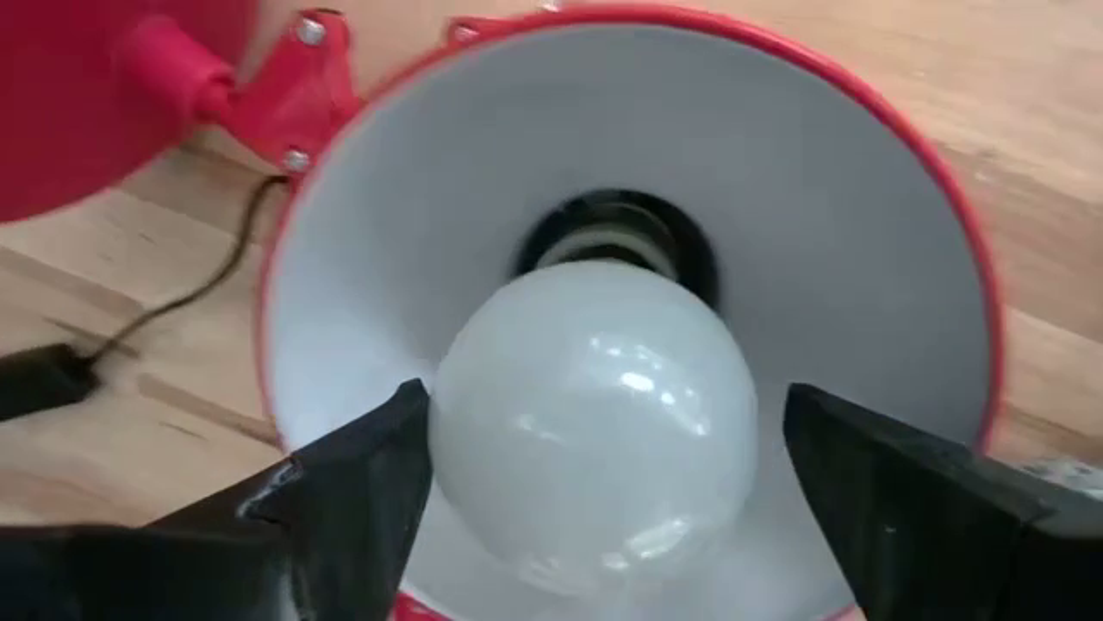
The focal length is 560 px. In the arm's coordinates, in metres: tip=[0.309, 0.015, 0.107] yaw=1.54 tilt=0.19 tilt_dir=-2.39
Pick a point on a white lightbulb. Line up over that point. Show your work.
White lightbulb: at (593, 430)
Going straight down, the gripper lands at: (613, 408)
Offset right in the image ≈ -0.002 m
Offset up in the image ≈ 0.005 m (as if seen from straight overhead; perspective puts the point's pixel below the landing spot)
Image right, in the arm's axes = (cos(yaw), sin(yaw)) = (cos(1.54), sin(1.54)) = (0.031, 1.000)
Image up, in the arm's axes = (-sin(yaw), cos(yaw)) = (-1.000, 0.031)
Move = offset right × image right + offset up × image up = -0.002 × (0.031, 1.000) + 0.005 × (-1.000, 0.031) = (-0.005, -0.002) m
Goal = tip + move = (0.309, 0.015) + (-0.005, -0.002) = (0.304, 0.013) m
Distance to move = √((-0.005)² + (-0.002)²) = 0.005 m
Lined up to begin with (within 0.02 m)? 0.005 < 0.02, so yes
